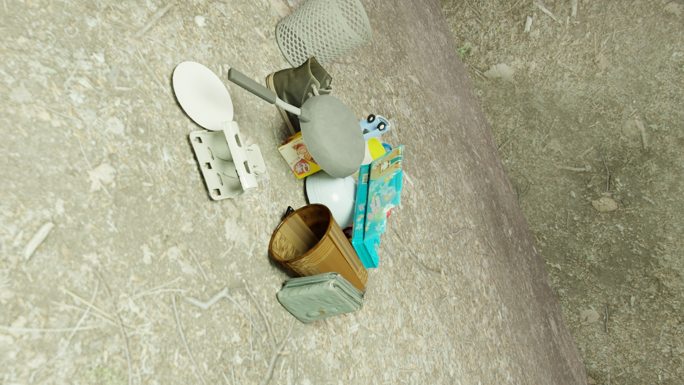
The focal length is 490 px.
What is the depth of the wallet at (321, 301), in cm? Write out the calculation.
Edges: (280, 303), (365, 289)
Actual size ≈ 15.2 cm
Size in pixels = √((365 − 280)² + (303 − 289)²) = 86 px
Distance from the camera = focal length × actual size / size in pixels = 490 × 15.2 / 86 = 86.6 cm
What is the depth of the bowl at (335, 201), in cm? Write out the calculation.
Edges: (342, 178), (342, 229)
Actual size ≈ 11.1 cm
Size in pixels = 229 − 178 = 51 px
Distance from the camera = focal length × actual size / size in pixels = 490 × 11.1 / 51 = 106.6 cm
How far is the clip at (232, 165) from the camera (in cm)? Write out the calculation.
Edges: (224, 122), (248, 190)
Actual size ≈ 12.6 cm
Size in pixels = √((248 − 224)² + (190 − 122)²) = 72 px
Distance from the camera = focal length × actual size / size in pixels = 490 × 12.6 / 72 = 85.8 cm
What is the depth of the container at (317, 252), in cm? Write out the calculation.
Edges: (269, 253), (357, 254)
Actual size ≈ 16.5 cm
Size in pixels = √((357 − 269)² + (254 − 253)²) = 88 px
Distance from the camera = focal length × actual size / size in pixels = 490 × 16.5 / 88 = 91.9 cm
